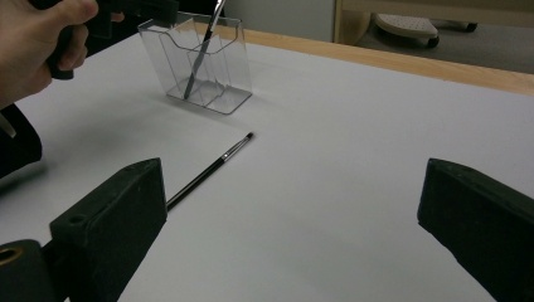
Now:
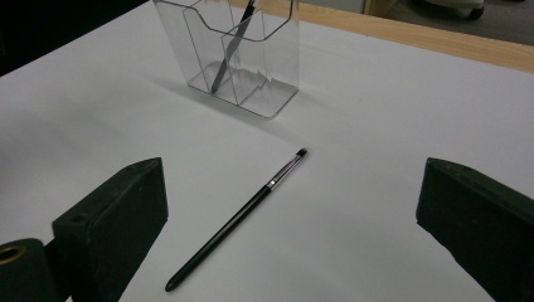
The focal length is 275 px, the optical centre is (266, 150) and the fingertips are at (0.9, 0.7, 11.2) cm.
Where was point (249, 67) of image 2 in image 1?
[212, 78]
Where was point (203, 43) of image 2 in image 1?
[177, 62]
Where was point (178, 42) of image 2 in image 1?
[157, 60]
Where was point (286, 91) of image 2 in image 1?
[242, 95]
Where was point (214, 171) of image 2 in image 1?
[182, 152]
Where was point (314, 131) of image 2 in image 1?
[263, 122]
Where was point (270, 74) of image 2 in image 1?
[224, 82]
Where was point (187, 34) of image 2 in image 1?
[164, 55]
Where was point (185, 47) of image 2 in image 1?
[163, 64]
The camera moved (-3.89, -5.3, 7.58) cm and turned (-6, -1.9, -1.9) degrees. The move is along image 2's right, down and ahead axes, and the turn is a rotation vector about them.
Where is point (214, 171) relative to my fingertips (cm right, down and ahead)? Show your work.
Match in image 1: (182, 152)
Lens distortion: small
With the camera's turn undone = (182, 152) rotated by (6, 1.9, 1.9) degrees = (192, 121)
Parallax in y = 121 - 171 = -50 px
Pixels from centre = 121 - 150 = -29 px
Depth = (focal length * move down - pixels from centre * move ahead) / parallax = (275 * (-5.3) - (-29) * 7.58) / (-50) = (-1457.5 - (-219.82)) / (-50) = -1237.68 / (-50) = 24.8 cm
Right of the camera = (x - centre x) * depth / focal length = (214 - 266) * 24.8 / 275 = -4.7 cm
Down from the camera = (y - centre y) * depth / focal length = (171 - 150) * 24.8 / 275 = 1.9 cm
Offset = (right, down, depth) - fingertips = (-4.7, 1.9, 24.8) - (0.9, 0.7, 11.2) = (-5.6, 1.2, 13.6) cm
Between the fingers? no
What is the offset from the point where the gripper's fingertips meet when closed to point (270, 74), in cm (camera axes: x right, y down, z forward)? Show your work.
Match in image 1: (224, 82)
Lens distortion: small
With the camera's turn undone = (224, 82) rotated by (6, 1.9, 1.9) degrees = (235, 50)
Parallax in x = 235 - 270 = -35 px
Pixels from centre = 235 - 266 = -31 px
Depth = (focal length * move right - pixels from centre * move ahead) / parallax = (275 * (-3.89) - (-31) * 7.58) / (-35) = (-1069.75 - (-234.98)) / (-35) = -834.77 / (-35) = 23.9 cm
Right of the camera = (x - centre x) * depth / focal length = (270 - 266) * 23.9 / 275 = 0.3 cm
Down from the camera = (y - centre y) * depth / focal length = (74 - 150) * 23.9 / 275 = -6.6 cm
Offset = (right, down, depth) - fingertips = (0.3, -6.6, 23.9) - (0.9, 0.7, 11.2) = (-0.6, -7.3, 12.7) cm
Between the fingers? no
